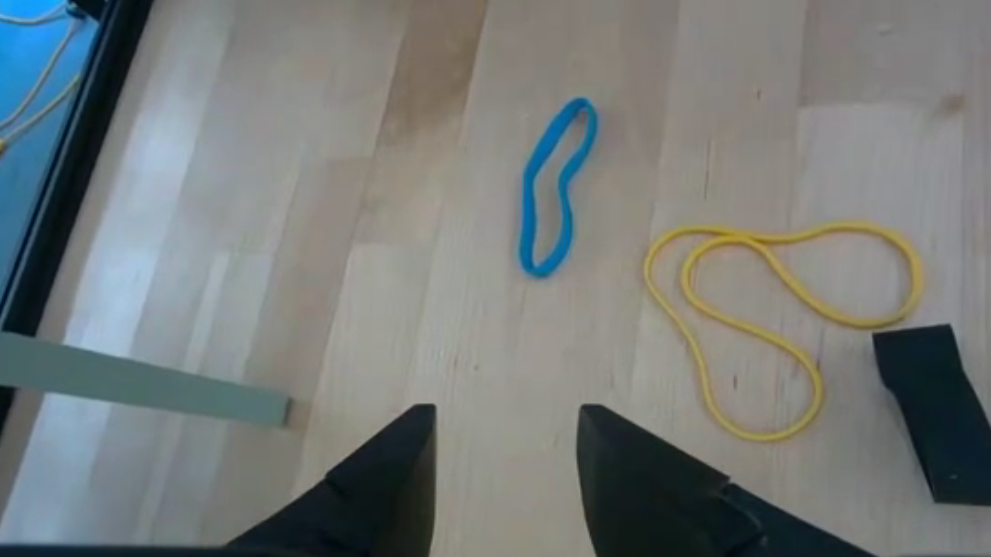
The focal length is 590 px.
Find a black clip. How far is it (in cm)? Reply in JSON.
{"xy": [942, 433], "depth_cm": 15.7}
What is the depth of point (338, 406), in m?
0.267
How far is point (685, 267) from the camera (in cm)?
21.6
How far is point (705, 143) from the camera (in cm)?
22.8
